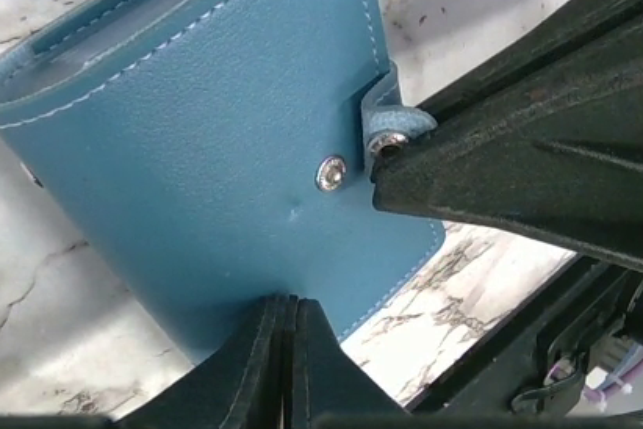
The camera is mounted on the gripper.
The gripper tips — how far from the card holder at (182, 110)?
A: 3 centimeters
B: 2 centimeters
C: 6 centimeters
-> C
